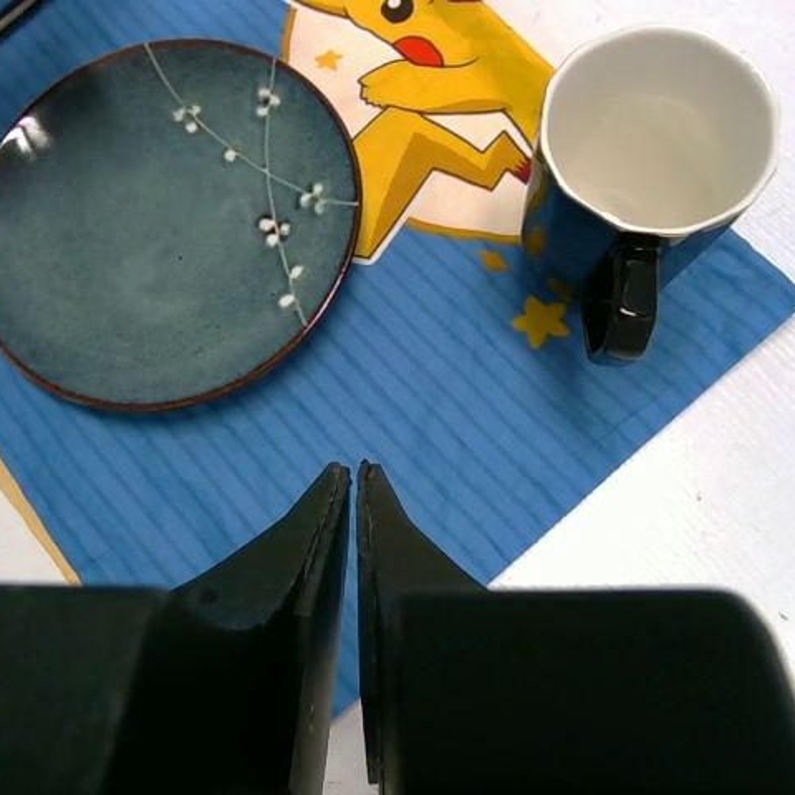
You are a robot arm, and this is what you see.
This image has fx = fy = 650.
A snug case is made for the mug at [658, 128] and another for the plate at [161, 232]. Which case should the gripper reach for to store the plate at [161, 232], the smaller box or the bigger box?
the bigger box
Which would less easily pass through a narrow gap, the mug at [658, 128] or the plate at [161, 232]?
the plate
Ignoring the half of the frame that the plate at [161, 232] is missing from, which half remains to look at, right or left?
left
